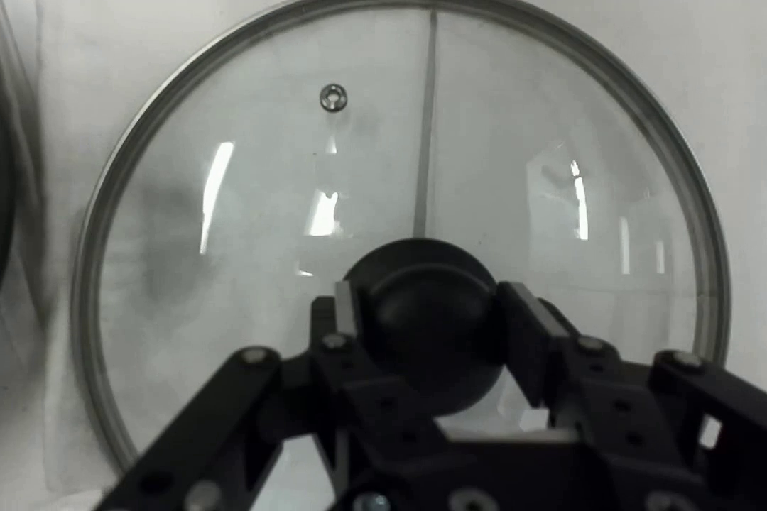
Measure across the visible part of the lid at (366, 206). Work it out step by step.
True span ≈ 22.0 cm
Endpoints: (79, 257), (688, 149)
Span in pixels = √((688 - 79)² + (257 - 149)²) = 619 px
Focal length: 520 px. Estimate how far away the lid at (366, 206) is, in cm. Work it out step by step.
Distance = focal length × true span / span in pixels = 520 × 22.0 / 619 = 18.5 cm
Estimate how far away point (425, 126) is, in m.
0.194
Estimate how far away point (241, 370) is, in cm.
11.2
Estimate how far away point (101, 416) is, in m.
0.196
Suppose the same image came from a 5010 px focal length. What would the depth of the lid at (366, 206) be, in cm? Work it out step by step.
Distance = focal length × true span / span in pixels = 5010 × 22.0 / 619 = 178.1 cm
